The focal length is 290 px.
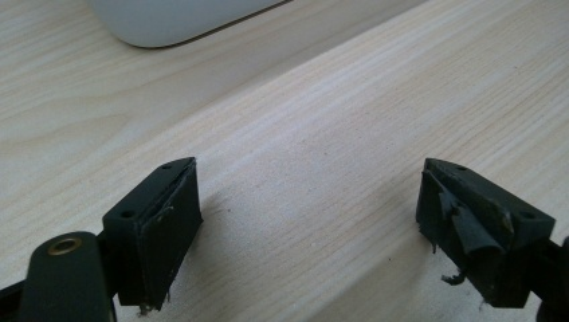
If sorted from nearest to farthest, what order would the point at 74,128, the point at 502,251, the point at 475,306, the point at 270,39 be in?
the point at 502,251 → the point at 475,306 → the point at 74,128 → the point at 270,39

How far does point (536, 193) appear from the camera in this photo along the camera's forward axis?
0.349ft

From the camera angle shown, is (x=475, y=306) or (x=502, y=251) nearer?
(x=502, y=251)

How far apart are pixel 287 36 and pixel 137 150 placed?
0.089 metres

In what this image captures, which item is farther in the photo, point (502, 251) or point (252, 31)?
point (252, 31)

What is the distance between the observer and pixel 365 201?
4.14 inches

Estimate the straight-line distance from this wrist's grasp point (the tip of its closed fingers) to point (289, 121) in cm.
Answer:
2.6

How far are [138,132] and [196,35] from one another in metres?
0.056

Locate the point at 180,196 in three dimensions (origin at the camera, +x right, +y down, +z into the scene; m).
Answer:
(-0.027, 0.009, 0.075)

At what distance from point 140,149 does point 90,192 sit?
23 mm

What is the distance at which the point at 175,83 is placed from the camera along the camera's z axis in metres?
0.131

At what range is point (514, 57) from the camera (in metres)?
0.140

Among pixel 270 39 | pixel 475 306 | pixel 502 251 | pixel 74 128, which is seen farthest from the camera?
pixel 270 39

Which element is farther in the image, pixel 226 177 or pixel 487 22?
pixel 487 22

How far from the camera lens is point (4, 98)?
127 millimetres

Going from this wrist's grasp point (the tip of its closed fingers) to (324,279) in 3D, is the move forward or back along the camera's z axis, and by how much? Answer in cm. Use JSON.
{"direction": "back", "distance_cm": 2.1}

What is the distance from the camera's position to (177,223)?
75mm

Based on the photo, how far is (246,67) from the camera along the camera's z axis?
0.445 feet

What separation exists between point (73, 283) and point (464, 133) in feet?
0.441

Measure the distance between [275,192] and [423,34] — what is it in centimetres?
11.4

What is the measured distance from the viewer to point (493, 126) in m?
0.121

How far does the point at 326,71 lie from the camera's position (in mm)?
135

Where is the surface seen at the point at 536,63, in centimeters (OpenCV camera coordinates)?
(12.0, -4.7, 13.8)

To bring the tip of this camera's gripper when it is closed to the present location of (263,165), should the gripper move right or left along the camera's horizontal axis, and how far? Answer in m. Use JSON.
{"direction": "left", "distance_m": 0.018}

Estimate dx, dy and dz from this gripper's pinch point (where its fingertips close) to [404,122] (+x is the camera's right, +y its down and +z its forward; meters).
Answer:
(0.040, -0.024, 0.008)

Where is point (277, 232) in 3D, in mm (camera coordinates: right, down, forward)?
(-3, 24, 100)

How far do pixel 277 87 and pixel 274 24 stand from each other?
43 mm
